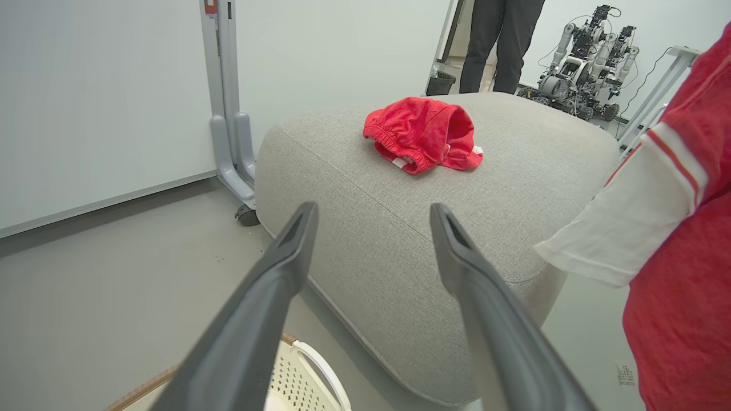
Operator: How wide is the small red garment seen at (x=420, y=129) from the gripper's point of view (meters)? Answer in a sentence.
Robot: Measured across, the small red garment seen at (x=420, y=129) comes to 0.105m.
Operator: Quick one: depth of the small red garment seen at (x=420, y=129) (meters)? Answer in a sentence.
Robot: Along the camera's viewing axis, the small red garment seen at (x=420, y=129) is 0.398m out.
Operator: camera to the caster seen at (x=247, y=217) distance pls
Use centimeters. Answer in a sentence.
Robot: From the lens, the caster seen at (x=247, y=217) is about 73.8cm away.
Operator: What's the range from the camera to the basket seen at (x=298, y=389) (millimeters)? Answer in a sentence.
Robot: Relative to the camera, the basket seen at (x=298, y=389) sits at a depth of 407mm.
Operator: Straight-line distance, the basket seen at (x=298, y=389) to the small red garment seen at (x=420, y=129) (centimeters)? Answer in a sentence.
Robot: The distance separating the basket seen at (x=298, y=389) and the small red garment seen at (x=420, y=129) is roughly 42.3cm.
